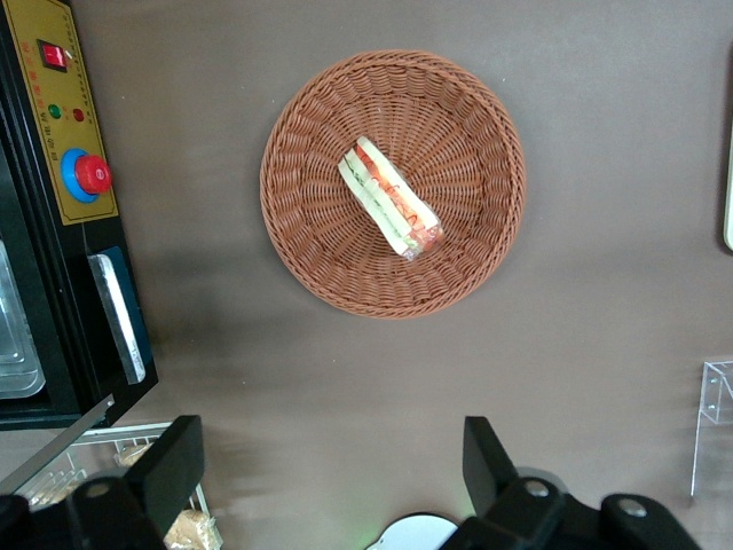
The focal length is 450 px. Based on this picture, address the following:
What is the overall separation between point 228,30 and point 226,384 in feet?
1.500

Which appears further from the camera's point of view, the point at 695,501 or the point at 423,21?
the point at 695,501

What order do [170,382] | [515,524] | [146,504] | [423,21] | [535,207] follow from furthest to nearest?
[170,382] → [535,207] → [423,21] → [146,504] → [515,524]

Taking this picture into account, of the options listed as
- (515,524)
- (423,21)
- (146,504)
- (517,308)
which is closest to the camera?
(515,524)

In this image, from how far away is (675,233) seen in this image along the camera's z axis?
1.791 feet

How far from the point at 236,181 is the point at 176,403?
1.121 feet

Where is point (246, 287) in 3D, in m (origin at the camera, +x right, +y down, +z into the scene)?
(-0.164, 0.008, 0.593)

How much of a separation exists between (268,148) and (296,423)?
1.285 ft

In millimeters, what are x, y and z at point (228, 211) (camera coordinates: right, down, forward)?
(-179, -88, 563)

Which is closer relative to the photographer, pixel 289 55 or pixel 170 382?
pixel 289 55

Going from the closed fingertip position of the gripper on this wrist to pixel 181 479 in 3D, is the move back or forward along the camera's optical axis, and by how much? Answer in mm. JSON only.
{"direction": "back", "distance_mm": 31}

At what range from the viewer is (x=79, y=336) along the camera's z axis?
0.471 meters

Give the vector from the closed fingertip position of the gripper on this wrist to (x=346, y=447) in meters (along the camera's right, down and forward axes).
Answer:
(-0.022, 0.195, 0.497)

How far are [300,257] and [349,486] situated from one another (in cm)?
37.8

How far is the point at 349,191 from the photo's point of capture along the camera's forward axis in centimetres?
53.3

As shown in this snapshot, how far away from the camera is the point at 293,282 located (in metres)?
0.588

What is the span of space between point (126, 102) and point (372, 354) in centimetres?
44.1

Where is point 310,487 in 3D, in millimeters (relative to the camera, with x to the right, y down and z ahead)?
(-91, 320, 685)

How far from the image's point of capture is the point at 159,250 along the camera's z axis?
1.910ft

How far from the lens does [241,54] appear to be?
509 millimetres

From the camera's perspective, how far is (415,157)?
1.686 ft

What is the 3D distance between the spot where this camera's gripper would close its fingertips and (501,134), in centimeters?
39.9

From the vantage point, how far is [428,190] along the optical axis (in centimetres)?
53.1

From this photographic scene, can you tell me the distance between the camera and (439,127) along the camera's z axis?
50.9 centimetres

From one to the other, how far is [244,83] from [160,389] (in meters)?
0.439

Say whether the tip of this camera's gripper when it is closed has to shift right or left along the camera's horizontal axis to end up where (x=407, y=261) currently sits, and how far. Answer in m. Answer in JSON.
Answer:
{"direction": "right", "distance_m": 0.059}
